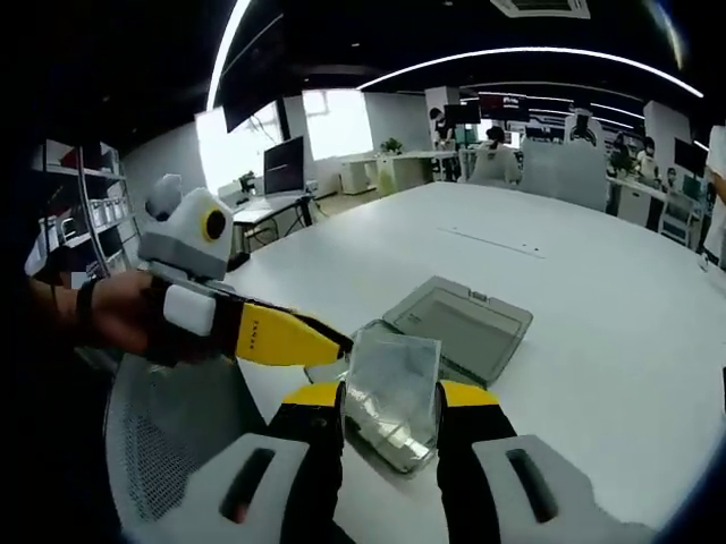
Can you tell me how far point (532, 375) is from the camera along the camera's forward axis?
0.231 m

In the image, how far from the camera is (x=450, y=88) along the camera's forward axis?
14.575ft

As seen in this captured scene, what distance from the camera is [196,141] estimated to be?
265.0 centimetres

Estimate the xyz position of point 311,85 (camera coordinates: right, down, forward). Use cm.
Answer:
(-152.0, -414.1, 379.1)

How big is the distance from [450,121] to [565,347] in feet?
13.939

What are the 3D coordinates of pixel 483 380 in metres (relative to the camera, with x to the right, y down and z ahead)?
(0.099, 0.101, 0.203)

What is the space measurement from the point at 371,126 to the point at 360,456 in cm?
592.9

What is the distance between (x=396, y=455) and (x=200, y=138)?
4707 millimetres

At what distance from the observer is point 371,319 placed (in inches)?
14.88

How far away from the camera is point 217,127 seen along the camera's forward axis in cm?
278.2

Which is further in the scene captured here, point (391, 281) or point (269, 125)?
point (269, 125)

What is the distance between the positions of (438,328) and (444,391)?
0.204 metres

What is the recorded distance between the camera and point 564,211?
2.276 ft

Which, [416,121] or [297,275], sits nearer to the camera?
[297,275]

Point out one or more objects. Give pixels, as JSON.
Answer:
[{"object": "mesh chair seat", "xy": [170, 442]}, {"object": "clear plastic guide fixture", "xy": [461, 323]}, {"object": "white table", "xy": [611, 340]}, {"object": "clear divider", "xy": [391, 391]}]

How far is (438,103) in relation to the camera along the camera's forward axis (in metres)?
4.728

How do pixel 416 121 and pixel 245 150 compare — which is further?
pixel 416 121

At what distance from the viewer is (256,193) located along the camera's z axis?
2539 millimetres
